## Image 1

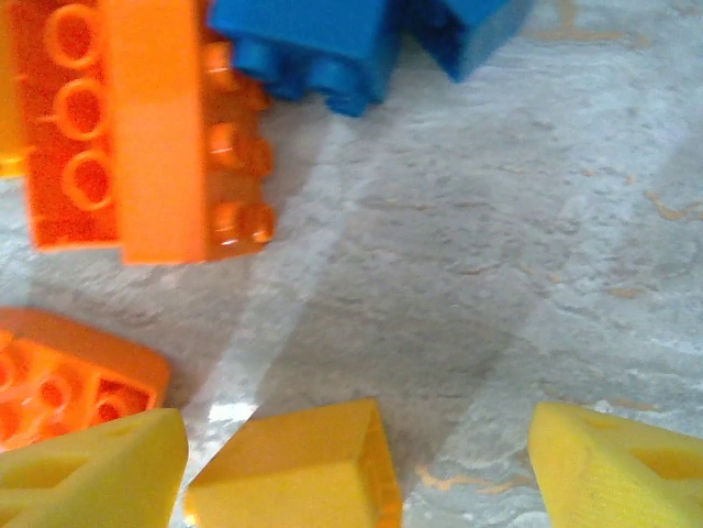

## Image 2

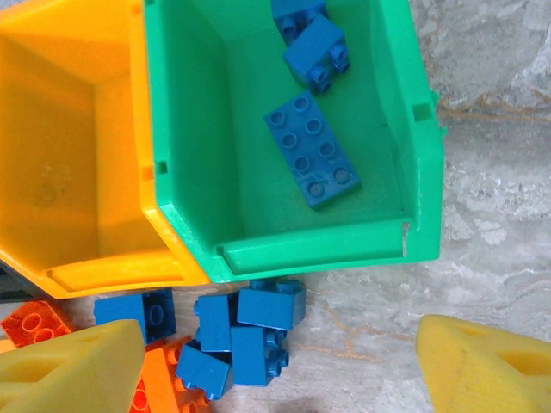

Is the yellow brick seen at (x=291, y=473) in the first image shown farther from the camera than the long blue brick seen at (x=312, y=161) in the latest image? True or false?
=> False.
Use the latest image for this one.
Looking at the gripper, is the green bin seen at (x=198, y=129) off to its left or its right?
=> Left.
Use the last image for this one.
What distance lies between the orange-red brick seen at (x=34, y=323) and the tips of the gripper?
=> 24.2 centimeters.
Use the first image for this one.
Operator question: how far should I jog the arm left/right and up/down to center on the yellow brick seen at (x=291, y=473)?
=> 1.3 centimeters left / 0.1 centimeters down.
